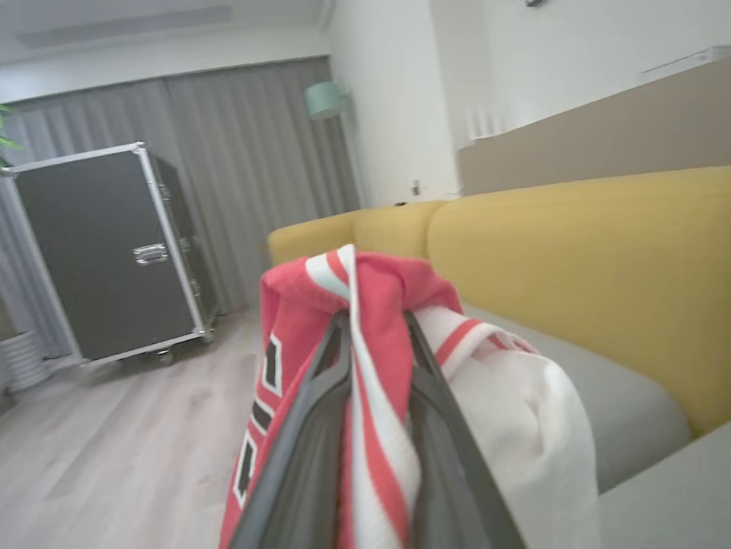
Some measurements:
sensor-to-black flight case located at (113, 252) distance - 7.1 feet
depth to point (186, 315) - 7.6 feet
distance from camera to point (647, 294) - 2.2 feet
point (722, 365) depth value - 1.9 feet
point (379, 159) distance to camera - 9.3 feet
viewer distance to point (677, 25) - 3.3 feet
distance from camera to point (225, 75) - 10.8 feet
